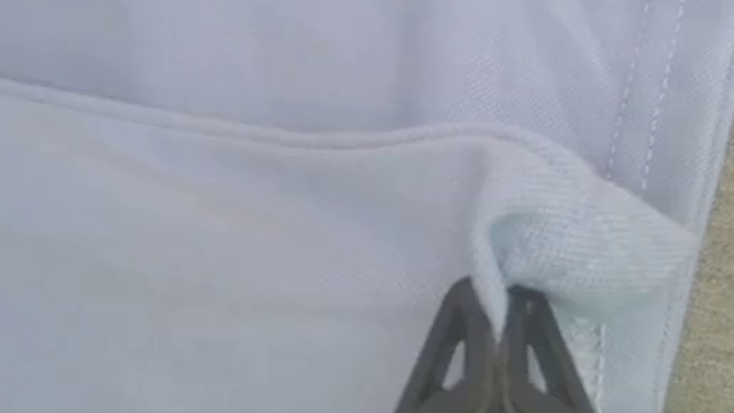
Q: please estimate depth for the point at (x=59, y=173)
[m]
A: 0.166 m
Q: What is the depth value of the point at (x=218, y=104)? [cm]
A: 16.1 cm
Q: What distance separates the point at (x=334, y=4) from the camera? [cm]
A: 15.4 cm
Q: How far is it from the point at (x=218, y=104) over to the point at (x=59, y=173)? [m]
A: 0.039 m
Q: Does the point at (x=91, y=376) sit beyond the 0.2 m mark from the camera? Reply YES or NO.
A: NO
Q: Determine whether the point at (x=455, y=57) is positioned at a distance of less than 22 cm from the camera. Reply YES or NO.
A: YES
